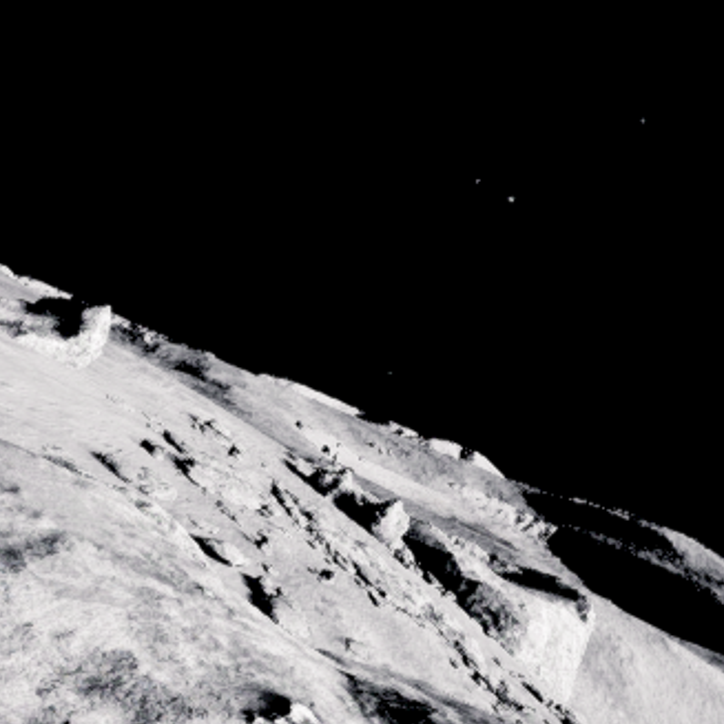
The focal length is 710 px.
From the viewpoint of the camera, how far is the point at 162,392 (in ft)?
108

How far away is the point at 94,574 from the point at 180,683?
1853 millimetres

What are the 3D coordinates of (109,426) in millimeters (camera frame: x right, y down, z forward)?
(-7114, 1919, 19749)

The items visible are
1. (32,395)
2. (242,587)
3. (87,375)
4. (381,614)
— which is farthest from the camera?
(87,375)

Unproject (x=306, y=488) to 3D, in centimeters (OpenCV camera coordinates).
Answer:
(-301, 700, 3762)

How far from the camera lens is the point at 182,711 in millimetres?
6011

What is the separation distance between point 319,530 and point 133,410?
26.5ft

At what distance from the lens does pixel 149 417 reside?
24484 millimetres

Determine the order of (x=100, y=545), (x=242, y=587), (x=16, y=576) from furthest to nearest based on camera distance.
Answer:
(x=242, y=587)
(x=100, y=545)
(x=16, y=576)

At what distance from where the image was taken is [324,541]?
85.2 ft

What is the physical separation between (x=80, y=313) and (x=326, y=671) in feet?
59.5

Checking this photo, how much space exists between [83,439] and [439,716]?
11.4 meters

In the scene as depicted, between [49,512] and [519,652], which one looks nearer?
[49,512]

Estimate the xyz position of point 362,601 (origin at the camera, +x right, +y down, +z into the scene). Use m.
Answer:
(-0.02, 7.60, 21.65)

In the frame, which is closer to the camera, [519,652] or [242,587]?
[242,587]

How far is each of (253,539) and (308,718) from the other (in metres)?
12.7

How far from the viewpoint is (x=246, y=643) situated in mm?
8171

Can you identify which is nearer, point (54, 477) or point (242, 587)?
point (54, 477)

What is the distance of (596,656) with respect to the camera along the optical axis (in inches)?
2815

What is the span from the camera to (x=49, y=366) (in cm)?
2161

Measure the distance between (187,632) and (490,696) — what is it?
17.9 m

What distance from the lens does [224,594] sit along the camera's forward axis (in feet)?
31.3

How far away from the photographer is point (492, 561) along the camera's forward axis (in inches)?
2424
